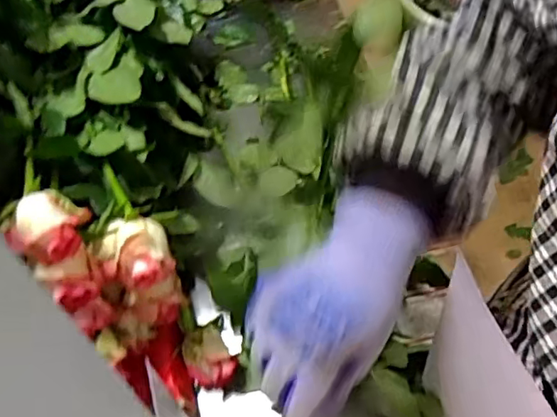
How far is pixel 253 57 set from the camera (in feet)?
3.00

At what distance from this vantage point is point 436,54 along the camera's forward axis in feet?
1.21

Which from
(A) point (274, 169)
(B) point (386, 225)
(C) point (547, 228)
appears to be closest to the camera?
(C) point (547, 228)

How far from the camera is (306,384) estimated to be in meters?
0.31

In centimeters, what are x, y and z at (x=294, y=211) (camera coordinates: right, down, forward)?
(1.2, 0.2, 42.5)

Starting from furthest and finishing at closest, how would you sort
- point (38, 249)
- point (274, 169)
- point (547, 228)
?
point (274, 169) > point (38, 249) > point (547, 228)

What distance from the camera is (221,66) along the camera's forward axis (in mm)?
818

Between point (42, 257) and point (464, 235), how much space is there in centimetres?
29.9

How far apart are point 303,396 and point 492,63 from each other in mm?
236

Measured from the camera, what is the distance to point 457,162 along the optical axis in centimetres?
35.1

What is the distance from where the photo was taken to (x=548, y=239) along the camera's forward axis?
298 mm

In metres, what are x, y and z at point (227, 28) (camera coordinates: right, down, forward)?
(-0.080, -0.288, 0.907)

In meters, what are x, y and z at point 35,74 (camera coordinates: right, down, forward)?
(-0.255, -0.141, 0.609)

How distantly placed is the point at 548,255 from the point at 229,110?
568 millimetres

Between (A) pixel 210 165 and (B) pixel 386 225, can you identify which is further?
(A) pixel 210 165

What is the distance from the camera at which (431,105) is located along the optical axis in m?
0.36

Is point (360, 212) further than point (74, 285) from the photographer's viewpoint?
No

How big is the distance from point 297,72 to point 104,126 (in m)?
0.36

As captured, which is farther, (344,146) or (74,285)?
(74,285)

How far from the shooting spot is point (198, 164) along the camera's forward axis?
0.65 metres

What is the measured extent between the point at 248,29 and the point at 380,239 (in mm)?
652

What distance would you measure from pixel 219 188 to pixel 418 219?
13.59 inches

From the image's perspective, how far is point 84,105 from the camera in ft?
1.89
